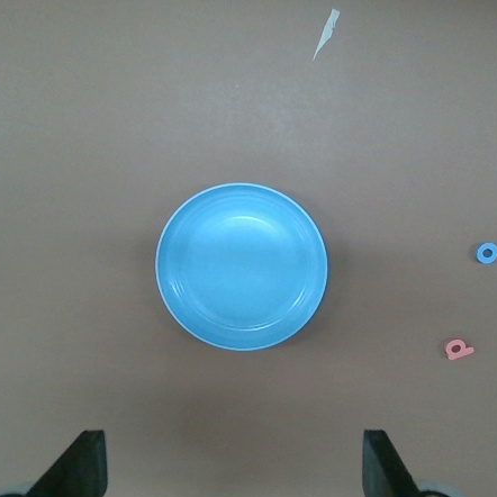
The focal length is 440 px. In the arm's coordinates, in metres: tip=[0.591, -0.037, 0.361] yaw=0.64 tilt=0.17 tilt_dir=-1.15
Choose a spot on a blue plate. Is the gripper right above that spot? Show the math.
Blue plate: at (241, 263)
Spot straight below the gripper: (265, 248)
Gap right in the picture ≈ -0.029 m
Gap up in the picture ≈ -0.017 m
Picture right, in the arm's axes = (cos(yaw), sin(yaw)) = (cos(0.64), sin(0.64)) = (0.802, 0.597)
Picture up, in the arm's axes = (-sin(yaw), cos(yaw)) = (-0.597, 0.802)
Move = gap right × picture right + gap up × picture up = -0.029 × (0.802, 0.597) + (-0.017) × (-0.597, 0.802) = (-0.013, -0.031) m
New position = tip + move = (0.591, -0.037) + (-0.013, -0.031) = (0.578, -0.068) m
Length of the move = √((-0.013)² + (-0.031)²) = 0.034 m
Lined up (within 0.02 m)? 0.034 ≥ 0.02, so no
